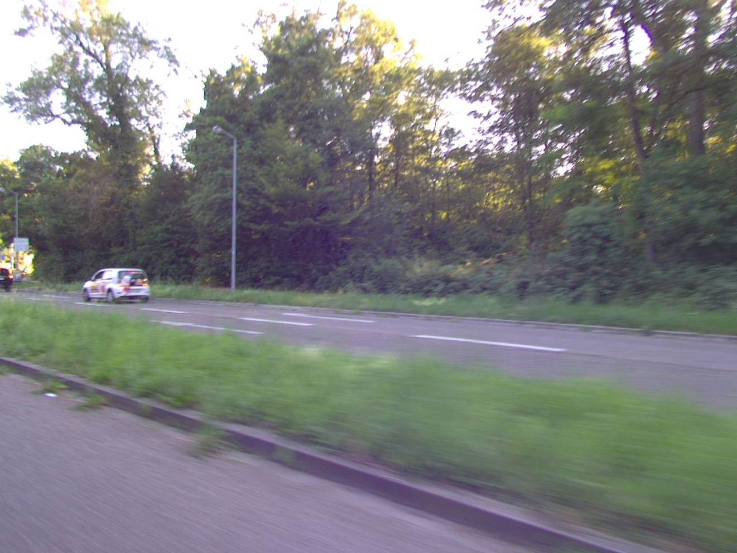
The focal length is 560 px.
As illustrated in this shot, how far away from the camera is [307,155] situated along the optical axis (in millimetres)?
26081

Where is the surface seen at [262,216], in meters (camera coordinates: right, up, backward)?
(-5.06, 2.78, -26.44)

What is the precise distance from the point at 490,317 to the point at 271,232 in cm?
1401

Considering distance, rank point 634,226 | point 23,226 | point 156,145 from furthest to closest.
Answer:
1. point 156,145
2. point 23,226
3. point 634,226

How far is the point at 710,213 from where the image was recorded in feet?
52.4

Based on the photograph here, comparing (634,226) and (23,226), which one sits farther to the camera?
(23,226)

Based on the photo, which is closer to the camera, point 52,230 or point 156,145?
point 52,230

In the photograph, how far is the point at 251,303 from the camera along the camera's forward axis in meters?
22.0

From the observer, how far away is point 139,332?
32.1ft

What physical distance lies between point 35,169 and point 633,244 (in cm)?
4859

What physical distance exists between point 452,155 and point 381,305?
2082cm

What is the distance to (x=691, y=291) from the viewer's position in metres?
17.1

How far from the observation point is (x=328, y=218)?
88.9 feet

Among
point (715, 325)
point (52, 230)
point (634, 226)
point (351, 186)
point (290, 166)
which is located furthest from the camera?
point (52, 230)

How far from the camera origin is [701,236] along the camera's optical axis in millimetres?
17994

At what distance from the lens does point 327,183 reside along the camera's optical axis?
26034 mm

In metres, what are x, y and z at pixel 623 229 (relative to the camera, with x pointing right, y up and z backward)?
(8.45, 1.53, -18.46)

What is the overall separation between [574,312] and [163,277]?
29.3 meters

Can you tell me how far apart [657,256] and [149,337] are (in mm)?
20336

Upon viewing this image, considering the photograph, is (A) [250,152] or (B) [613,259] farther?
(A) [250,152]

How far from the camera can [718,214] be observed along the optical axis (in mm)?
18795

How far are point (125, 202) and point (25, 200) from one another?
522 inches

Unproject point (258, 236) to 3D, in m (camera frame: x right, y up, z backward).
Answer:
(-6.28, 2.17, -31.46)
